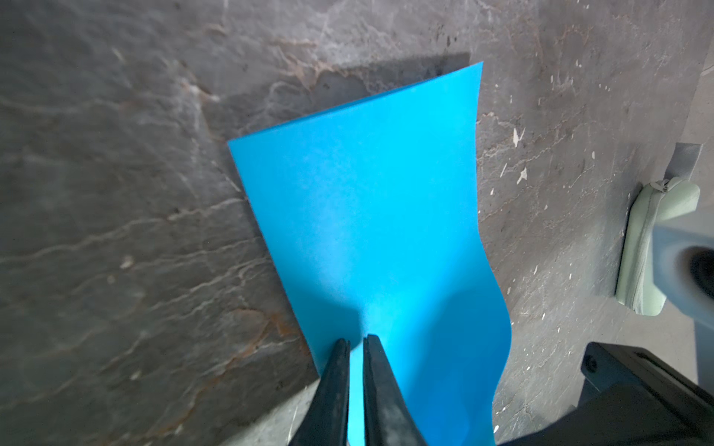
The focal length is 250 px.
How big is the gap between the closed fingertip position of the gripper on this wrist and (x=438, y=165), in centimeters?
7.6

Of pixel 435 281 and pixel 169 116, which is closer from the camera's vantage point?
pixel 169 116

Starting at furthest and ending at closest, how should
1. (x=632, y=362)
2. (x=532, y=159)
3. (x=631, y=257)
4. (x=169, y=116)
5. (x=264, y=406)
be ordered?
(x=631, y=257)
(x=532, y=159)
(x=632, y=362)
(x=264, y=406)
(x=169, y=116)

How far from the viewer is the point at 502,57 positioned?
11.2cm

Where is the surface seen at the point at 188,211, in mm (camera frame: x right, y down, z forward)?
(-40, 0, 60)

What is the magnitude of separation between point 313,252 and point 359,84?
5.1cm

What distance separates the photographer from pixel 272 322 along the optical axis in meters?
0.078

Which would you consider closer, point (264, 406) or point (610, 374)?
point (264, 406)

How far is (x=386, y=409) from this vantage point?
2.50 inches

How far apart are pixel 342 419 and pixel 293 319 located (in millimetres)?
30

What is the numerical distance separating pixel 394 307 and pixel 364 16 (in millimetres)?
97

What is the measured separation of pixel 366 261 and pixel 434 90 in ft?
0.206

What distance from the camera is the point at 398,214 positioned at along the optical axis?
0.095 m

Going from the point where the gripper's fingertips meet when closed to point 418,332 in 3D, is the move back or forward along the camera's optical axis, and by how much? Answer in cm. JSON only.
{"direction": "forward", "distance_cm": 2.2}

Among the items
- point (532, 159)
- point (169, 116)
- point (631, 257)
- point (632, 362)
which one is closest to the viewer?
point (169, 116)

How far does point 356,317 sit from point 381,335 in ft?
0.058

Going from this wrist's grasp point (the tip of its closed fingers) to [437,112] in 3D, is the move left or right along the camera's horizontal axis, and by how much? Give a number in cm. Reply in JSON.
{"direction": "right", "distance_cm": 3.1}

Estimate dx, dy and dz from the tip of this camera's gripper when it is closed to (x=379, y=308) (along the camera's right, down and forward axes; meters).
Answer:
(0.010, -0.015, 0.005)

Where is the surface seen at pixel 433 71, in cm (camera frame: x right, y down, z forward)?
(2.8, -4.8, 9.2)

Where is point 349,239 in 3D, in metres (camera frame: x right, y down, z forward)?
(-0.002, 0.009, 0.085)

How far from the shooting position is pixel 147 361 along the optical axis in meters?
0.062

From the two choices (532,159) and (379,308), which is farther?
(532,159)

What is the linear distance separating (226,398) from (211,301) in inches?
1.22

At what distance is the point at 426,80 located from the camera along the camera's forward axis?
0.091 meters

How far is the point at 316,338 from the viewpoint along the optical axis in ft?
0.283

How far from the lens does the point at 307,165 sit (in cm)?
7.2

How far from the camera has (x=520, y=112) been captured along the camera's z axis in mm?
129
